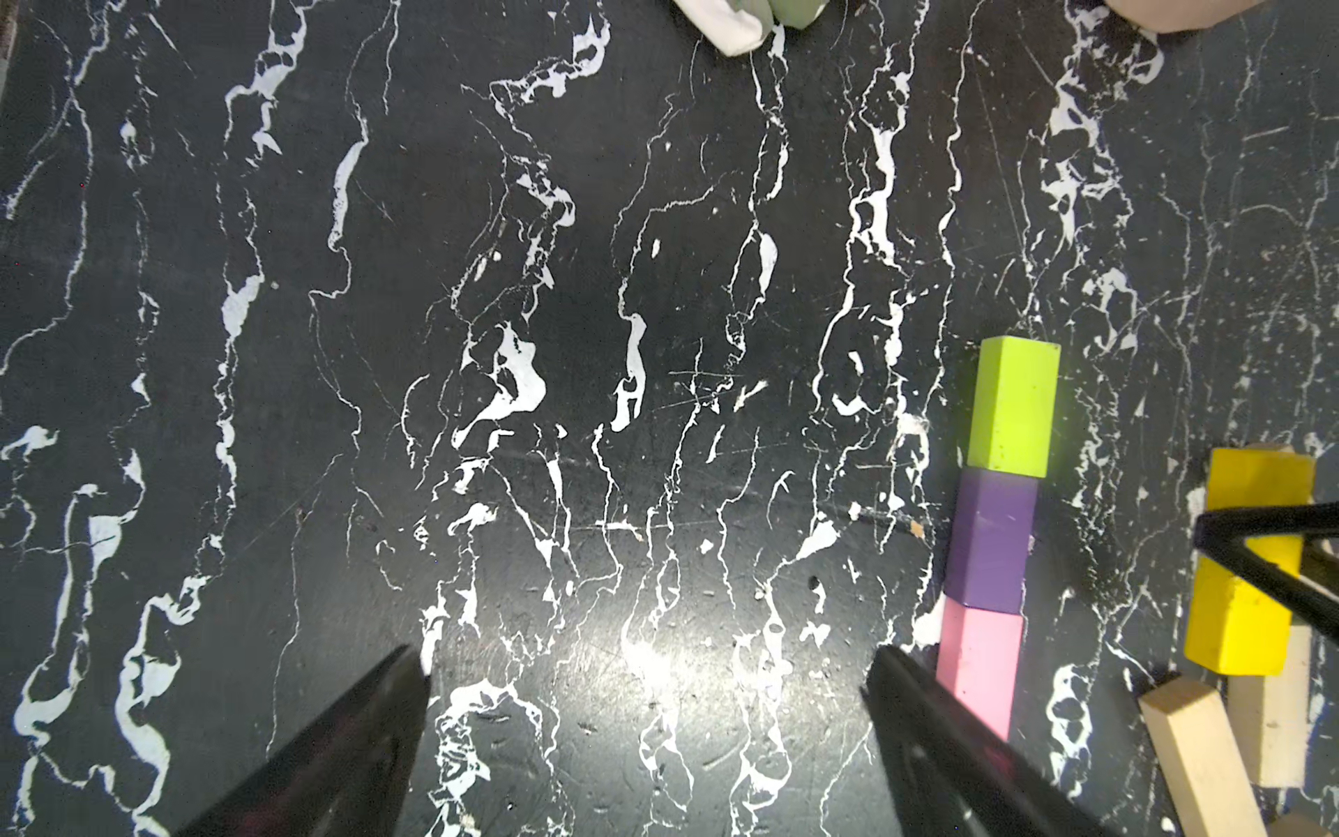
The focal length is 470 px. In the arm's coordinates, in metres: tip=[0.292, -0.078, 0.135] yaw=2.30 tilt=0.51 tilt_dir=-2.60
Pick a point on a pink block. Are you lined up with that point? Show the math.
Pink block: at (983, 635)
Spot straight below the gripper: (628, 533)
Gap right in the picture: about 0.165 m
Gap up in the picture: about -0.045 m
Picture right, in the arm's axes = (cos(yaw), sin(yaw)) = (cos(2.30), sin(2.30)) = (-0.666, 0.746)
Picture up, in the arm's axes = (-sin(yaw), cos(yaw)) = (-0.746, -0.666)
Move = gap right * picture right + gap up * picture up = 0.165 * (-0.666, 0.746) + (-0.045) * (-0.746, -0.666) = (-0.076, 0.153) m
Target = tip + move = (0.292, -0.078) + (-0.076, 0.153) = (0.216, 0.075) m
Length of the move = sqrt((-0.076)^2 + 0.153^2) = 0.171 m
Lined up (within 0.02 m)? 0.171 >= 0.02, so no
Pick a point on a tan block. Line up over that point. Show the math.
Tan block: at (1183, 710)
Spot straight below the gripper: (628, 533)
Gap right in the picture: about 0.267 m
Gap up in the picture: about -0.082 m
Picture right, in the arm's axes = (cos(yaw), sin(yaw)) = (cos(2.30), sin(2.30)) = (-0.666, 0.746)
Picture up, in the arm's axes = (-sin(yaw), cos(yaw)) = (-0.746, -0.666)
Move = gap right * picture right + gap up * picture up = 0.267 * (-0.666, 0.746) + (-0.082) * (-0.746, -0.666) = (-0.117, 0.254) m
Target = tip + move = (0.292, -0.078) + (-0.117, 0.254) = (0.175, 0.176) m
Length of the move = sqrt((-0.117)^2 + 0.254^2) = 0.280 m
Already lined up (within 0.02 m)? 0.280 >= 0.02, so no
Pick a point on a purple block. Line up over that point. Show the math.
Purple block: at (997, 498)
Spot straight below the gripper: (628, 533)
Gap right in the picture: about 0.173 m
Gap up in the picture: about 0.015 m
Picture right, in the arm's axes = (cos(yaw), sin(yaw)) = (cos(2.30), sin(2.30)) = (-0.666, 0.746)
Picture up, in the arm's axes = (-sin(yaw), cos(yaw)) = (-0.746, -0.666)
Move = gap right * picture right + gap up * picture up = 0.173 * (-0.666, 0.746) + 0.015 * (-0.746, -0.666) = (-0.126, 0.119) m
Target = tip + move = (0.292, -0.078) + (-0.126, 0.119) = (0.166, 0.041) m
Length of the move = sqrt((-0.126)^2 + 0.119^2) = 0.173 m
Already lined up (within 0.02 m)? 0.173 >= 0.02, so no
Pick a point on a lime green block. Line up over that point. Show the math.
Lime green block: at (1020, 364)
Spot straight below the gripper: (628, 533)
Gap right in the picture: about 0.185 m
Gap up in the picture: about 0.073 m
Picture right, in the arm's axes = (cos(yaw), sin(yaw)) = (cos(2.30), sin(2.30)) = (-0.666, 0.746)
Picture up, in the arm's axes = (-sin(yaw), cos(yaw)) = (-0.746, -0.666)
Move = gap right * picture right + gap up * picture up = 0.185 * (-0.666, 0.746) + 0.073 * (-0.746, -0.666) = (-0.178, 0.089) m
Target = tip + move = (0.292, -0.078) + (-0.178, 0.089) = (0.114, 0.011) m
Length of the move = sqrt((-0.178)^2 + 0.089^2) = 0.199 m
Already lined up (within 0.02 m)? 0.199 >= 0.02, so no
